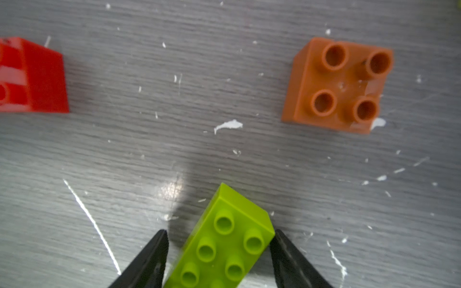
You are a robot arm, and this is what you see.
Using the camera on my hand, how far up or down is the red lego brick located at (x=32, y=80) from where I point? Up 3.1 inches.
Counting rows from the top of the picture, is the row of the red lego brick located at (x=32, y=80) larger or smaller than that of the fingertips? Smaller.
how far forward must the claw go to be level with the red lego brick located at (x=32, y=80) About 0.7 inches.
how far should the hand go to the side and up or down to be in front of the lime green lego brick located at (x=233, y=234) Right 0.2 inches, then up 0.7 inches.
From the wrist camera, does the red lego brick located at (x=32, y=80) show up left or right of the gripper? Left.
